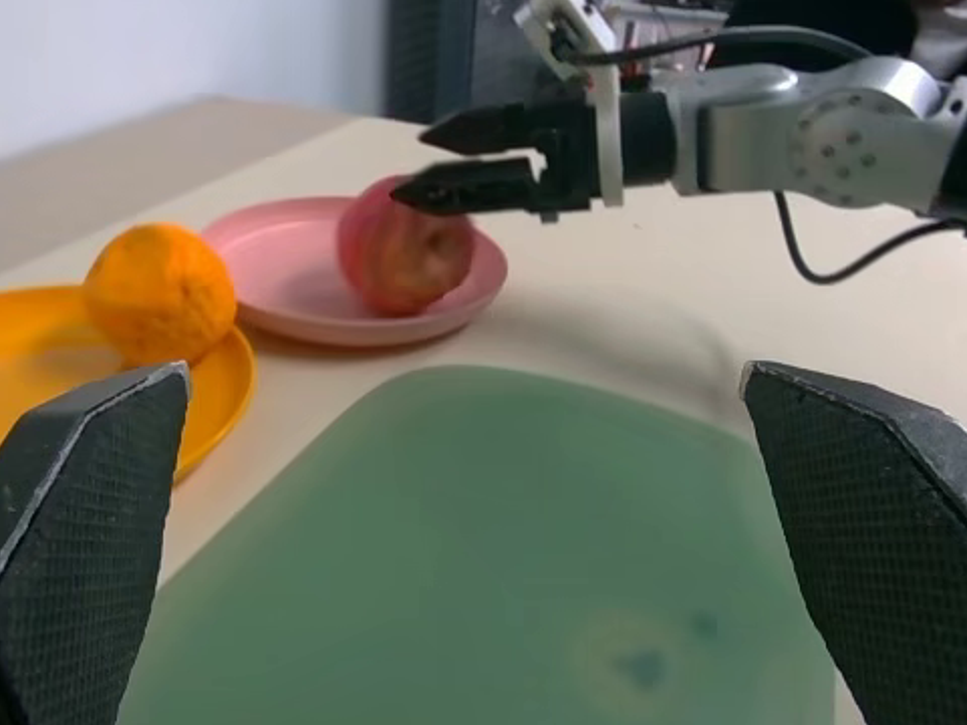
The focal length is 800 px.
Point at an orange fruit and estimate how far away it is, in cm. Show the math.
Location: (160, 297)
Edge pixels: (113, 239), (208, 349)
Apparent size = sqrt((208 - 113)^2 + (349 - 239)^2) = 145 px
Real size: about 6.8 cm
Distance = focal length * real size / apparent size = 800 * 6.8 / 145 = 37.5 cm
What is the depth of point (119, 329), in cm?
37.2
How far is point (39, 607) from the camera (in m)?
0.063
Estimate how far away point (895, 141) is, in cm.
33.3
